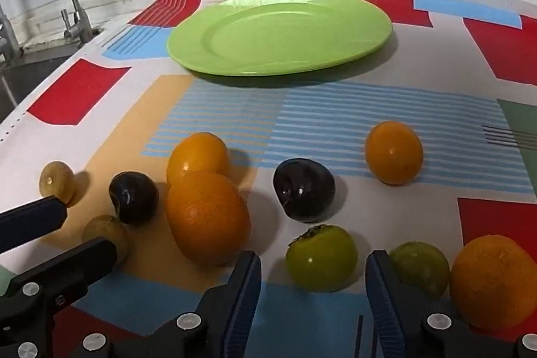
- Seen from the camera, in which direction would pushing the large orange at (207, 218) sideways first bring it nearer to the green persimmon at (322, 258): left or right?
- Right
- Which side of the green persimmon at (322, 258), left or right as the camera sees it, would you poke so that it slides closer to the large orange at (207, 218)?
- Right
